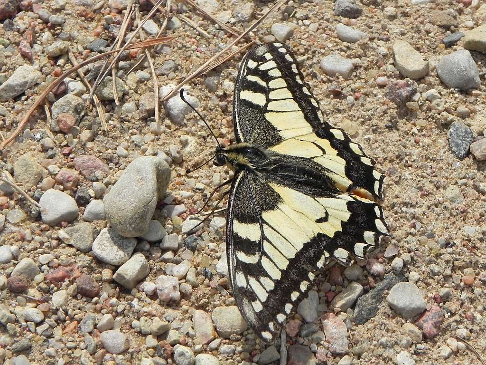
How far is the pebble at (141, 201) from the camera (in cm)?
28.6
